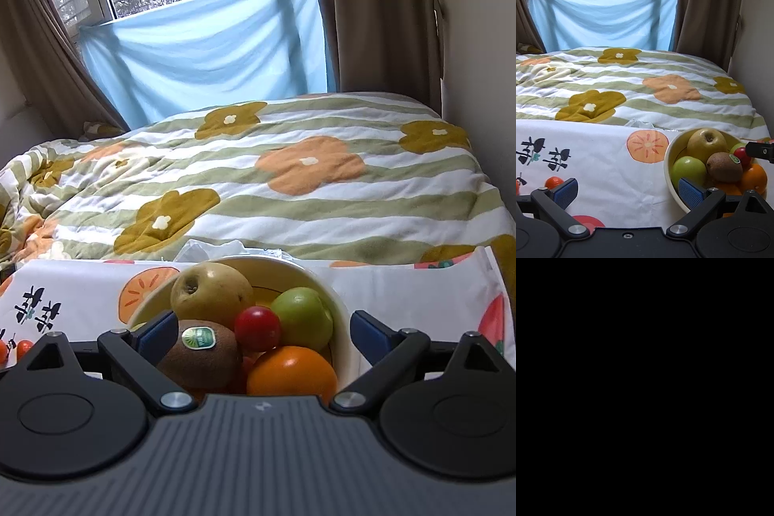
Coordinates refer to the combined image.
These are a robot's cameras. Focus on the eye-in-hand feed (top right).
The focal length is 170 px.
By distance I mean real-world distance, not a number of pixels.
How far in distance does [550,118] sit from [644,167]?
0.54 m

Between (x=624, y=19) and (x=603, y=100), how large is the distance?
100.0 centimetres

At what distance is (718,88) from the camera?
0.91 metres

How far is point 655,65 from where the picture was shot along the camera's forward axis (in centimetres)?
100.5

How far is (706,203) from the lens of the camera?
0.08 meters

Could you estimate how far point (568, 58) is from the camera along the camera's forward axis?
1020mm

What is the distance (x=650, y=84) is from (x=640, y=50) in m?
0.43

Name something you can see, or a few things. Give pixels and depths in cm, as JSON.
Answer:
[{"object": "tablecloth", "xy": [607, 165], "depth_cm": 28.7}]

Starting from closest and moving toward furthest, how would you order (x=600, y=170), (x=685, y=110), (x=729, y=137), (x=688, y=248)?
(x=688, y=248)
(x=600, y=170)
(x=729, y=137)
(x=685, y=110)

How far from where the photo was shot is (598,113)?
2.202 ft

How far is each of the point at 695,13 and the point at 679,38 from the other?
27.5cm

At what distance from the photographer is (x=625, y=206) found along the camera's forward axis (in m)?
0.24

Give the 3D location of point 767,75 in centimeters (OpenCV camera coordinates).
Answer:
(79.0, -35.1, 85.2)

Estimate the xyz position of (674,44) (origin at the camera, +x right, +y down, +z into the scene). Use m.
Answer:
(0.274, -0.742, 1.363)

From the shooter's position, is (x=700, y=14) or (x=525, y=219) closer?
(x=525, y=219)

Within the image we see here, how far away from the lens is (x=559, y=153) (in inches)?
11.47

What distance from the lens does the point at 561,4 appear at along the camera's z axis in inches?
42.85
